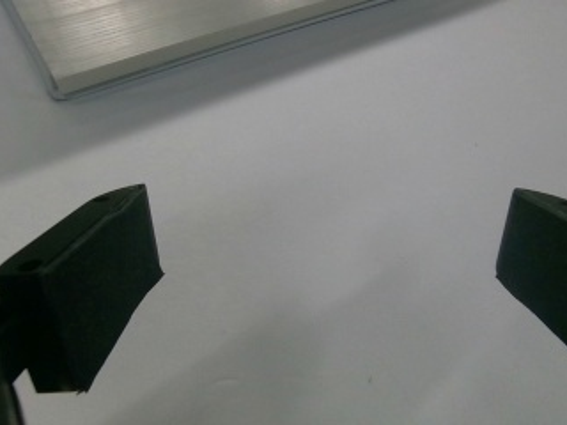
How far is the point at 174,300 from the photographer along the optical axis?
14.8 centimetres

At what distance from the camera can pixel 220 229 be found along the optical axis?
16.8cm

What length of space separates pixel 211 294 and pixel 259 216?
0.04 metres

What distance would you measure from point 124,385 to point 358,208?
116 mm

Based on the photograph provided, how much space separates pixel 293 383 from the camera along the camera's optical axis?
13.0 centimetres

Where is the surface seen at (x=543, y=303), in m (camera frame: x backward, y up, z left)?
(-0.082, -0.020, -0.058)

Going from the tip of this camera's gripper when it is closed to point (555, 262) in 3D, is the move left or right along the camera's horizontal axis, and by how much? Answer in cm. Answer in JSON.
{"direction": "right", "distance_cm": 4.3}

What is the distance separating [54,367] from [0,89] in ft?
0.70

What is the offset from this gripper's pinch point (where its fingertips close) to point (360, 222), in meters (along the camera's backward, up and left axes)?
(-0.061, -0.002, -0.020)

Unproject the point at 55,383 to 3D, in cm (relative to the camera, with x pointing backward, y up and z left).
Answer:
(-7.0, -3.0, 4.0)

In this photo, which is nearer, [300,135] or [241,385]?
[241,385]

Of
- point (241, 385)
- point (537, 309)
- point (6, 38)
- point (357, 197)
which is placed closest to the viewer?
point (537, 309)

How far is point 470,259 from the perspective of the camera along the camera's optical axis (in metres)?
0.16

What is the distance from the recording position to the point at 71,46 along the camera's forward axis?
22.5 centimetres

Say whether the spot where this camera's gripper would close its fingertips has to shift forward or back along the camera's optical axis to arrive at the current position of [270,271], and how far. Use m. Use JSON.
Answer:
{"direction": "forward", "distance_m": 0.045}

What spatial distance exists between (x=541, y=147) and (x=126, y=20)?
0.26m

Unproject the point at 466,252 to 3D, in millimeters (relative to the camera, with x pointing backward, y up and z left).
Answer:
(-163, -17, -80)

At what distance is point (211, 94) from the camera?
0.23 metres

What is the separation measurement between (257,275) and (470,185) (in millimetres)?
116

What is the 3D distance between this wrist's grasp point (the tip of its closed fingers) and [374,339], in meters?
0.06

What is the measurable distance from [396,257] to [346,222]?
2.7 cm

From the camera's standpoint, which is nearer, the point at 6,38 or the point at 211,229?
the point at 211,229

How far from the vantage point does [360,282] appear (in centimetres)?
15.4

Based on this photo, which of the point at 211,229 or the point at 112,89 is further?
the point at 112,89

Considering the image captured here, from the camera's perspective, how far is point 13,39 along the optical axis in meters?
0.25

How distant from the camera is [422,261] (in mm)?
161

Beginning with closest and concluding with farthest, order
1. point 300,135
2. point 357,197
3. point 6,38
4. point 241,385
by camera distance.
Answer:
point 241,385 → point 357,197 → point 300,135 → point 6,38
